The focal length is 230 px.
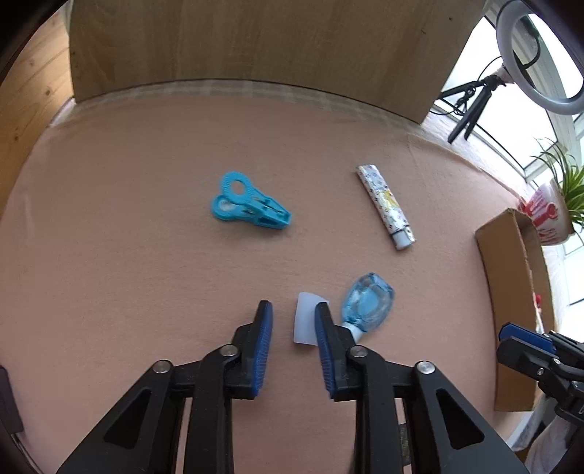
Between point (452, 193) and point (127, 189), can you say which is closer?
point (127, 189)

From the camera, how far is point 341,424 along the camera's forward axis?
0.369 ft

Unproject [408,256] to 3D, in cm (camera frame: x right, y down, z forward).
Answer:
(9.9, 0.7, 17.5)

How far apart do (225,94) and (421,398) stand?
0.288 metres

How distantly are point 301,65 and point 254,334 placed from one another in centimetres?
29.0

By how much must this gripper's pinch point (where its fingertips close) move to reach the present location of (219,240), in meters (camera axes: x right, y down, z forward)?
(-0.047, -0.040, 0.008)

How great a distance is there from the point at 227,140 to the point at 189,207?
0.073 metres

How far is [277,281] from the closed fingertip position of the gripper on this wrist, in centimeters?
1.9

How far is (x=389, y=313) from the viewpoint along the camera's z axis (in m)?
0.150

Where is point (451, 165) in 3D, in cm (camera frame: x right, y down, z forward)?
(24.3, -12.7, 26.6)

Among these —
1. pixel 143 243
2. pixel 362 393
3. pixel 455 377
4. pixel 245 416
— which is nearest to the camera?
pixel 362 393

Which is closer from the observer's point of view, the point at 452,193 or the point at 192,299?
the point at 192,299

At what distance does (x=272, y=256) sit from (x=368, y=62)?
281 millimetres

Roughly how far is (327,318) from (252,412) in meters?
0.074

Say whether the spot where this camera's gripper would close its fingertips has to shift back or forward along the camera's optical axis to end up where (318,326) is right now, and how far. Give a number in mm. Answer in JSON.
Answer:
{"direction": "back", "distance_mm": 24}

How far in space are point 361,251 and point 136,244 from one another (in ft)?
0.523

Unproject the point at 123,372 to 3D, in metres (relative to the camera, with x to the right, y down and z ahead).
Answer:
(-0.103, 0.075, 0.091)

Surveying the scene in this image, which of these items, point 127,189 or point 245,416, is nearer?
point 245,416

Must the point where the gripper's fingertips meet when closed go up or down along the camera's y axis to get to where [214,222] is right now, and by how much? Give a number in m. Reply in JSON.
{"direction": "up", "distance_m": 0.052}

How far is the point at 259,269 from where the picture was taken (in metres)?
0.139

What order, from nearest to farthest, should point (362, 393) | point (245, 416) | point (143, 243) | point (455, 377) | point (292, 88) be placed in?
point (362, 393) → point (245, 416) → point (143, 243) → point (455, 377) → point (292, 88)

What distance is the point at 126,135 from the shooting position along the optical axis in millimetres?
149

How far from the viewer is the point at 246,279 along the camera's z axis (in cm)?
13.4

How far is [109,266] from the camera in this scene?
0.111 metres

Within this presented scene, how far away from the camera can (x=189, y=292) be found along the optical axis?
0.122 metres

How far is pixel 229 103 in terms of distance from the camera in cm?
19.2

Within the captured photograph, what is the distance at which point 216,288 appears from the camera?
12.8 centimetres
